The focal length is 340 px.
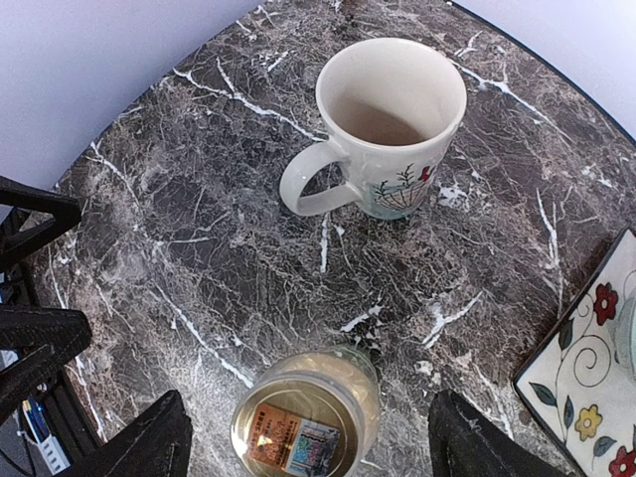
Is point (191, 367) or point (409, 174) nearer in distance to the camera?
point (409, 174)

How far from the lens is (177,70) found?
421 mm

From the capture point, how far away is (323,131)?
345 mm

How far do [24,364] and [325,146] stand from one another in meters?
0.19

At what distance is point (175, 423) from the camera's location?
3.34 inches

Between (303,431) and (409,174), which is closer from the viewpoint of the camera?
(303,431)

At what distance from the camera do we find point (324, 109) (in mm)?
189

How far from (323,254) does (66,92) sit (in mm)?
423

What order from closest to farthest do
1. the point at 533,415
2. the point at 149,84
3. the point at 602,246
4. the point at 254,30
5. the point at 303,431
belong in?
the point at 303,431, the point at 533,415, the point at 602,246, the point at 254,30, the point at 149,84

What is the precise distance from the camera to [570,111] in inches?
11.79

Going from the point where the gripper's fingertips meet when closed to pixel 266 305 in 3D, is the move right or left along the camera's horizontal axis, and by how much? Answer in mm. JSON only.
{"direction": "left", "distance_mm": 38}

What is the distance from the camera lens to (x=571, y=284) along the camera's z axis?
0.835ft

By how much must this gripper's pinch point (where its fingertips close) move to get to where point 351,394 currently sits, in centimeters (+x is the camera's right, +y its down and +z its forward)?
(1.3, -0.5, 0.2)

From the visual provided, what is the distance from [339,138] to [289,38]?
0.30 m

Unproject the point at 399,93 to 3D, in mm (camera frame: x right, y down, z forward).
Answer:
(67, -107, 230)

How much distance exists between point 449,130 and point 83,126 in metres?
0.50

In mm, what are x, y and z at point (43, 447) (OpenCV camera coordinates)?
(-353, 277, 296)

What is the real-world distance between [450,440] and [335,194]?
200 millimetres

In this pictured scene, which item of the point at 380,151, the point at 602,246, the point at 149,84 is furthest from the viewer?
the point at 149,84

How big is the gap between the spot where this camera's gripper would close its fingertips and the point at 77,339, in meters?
0.09

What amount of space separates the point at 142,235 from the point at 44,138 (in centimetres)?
25.0

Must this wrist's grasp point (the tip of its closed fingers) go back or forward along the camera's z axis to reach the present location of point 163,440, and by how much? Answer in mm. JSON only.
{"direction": "back", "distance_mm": 18}

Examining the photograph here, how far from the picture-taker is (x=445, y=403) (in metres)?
0.09

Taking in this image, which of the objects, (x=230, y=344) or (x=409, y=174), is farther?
(x=230, y=344)

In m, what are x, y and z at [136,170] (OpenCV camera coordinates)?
(-0.213, -0.085, 0.380)

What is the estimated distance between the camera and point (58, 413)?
1.012 feet

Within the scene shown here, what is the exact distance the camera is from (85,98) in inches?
15.53
